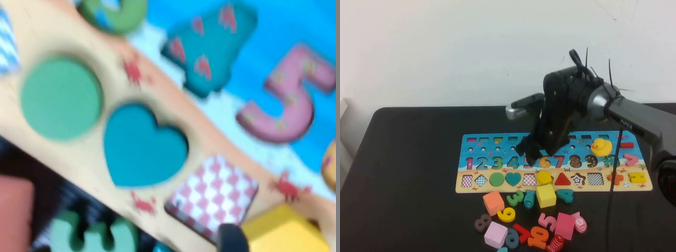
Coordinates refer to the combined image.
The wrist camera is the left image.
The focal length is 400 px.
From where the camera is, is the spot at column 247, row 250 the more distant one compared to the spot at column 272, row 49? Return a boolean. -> False
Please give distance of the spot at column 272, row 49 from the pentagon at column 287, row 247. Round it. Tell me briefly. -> My estimate is 8 centimeters.
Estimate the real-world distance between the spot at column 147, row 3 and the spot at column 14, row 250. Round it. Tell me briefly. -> Looks like 13 centimeters.
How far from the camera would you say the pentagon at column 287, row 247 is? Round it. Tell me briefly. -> Depth: 16 centimeters.
